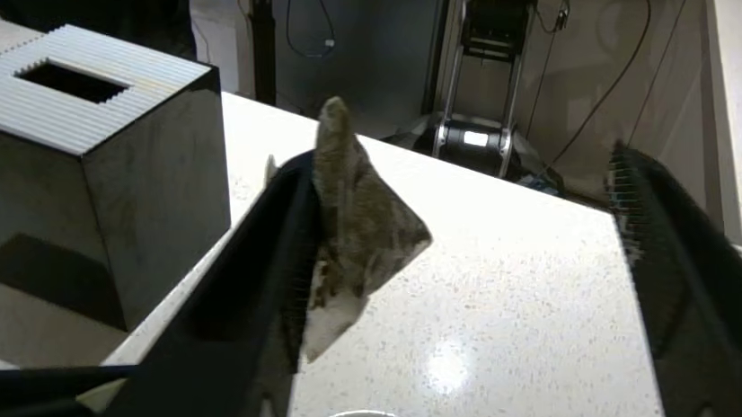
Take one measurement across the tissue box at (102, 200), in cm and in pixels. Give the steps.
Actual size: about 21.3 cm
Endpoints: (36, 38), (148, 313)
Size in the image = sqrt((148 - 36)^2 + (313 - 38)^2) = 297 px
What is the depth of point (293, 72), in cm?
184.6
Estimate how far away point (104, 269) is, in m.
0.37
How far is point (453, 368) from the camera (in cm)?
42.1
